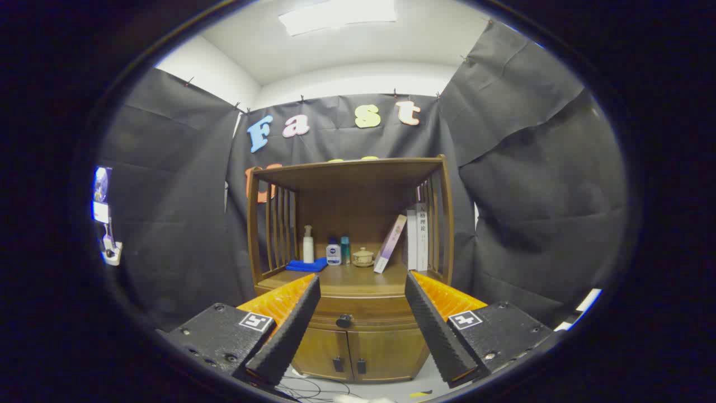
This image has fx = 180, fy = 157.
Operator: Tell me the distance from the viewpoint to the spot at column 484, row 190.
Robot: 871 millimeters.
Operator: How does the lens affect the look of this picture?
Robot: It gives a wide fisheye view, with a dark border around a rounded image.
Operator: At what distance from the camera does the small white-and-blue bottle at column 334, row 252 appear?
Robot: 729 millimeters.
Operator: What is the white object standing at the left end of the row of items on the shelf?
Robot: It is a white pump bottle.
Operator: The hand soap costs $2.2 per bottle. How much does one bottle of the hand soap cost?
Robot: One bottle of the hand soap costs $2.2.
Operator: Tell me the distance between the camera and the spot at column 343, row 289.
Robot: 450 millimeters.
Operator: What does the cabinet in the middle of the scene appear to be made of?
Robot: Brown wood
